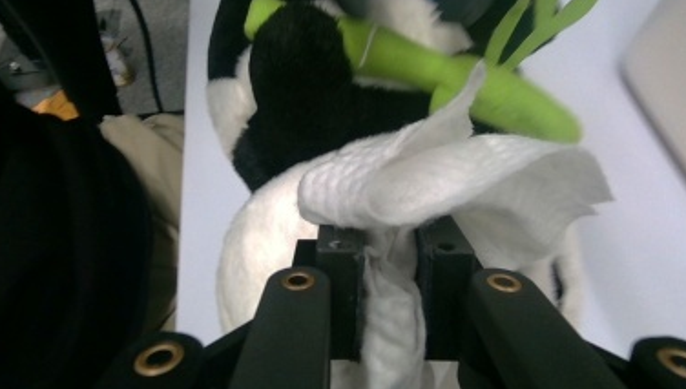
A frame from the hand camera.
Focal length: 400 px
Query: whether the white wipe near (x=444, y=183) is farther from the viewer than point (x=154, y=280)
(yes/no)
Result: No.
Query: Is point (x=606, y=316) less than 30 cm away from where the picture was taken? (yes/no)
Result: Yes.
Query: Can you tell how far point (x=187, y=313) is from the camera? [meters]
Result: 0.210 m.
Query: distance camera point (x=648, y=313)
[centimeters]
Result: 20.9 cm.
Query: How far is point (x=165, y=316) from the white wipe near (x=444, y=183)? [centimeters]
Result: 30.9 cm.
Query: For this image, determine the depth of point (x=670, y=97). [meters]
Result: 0.247 m.
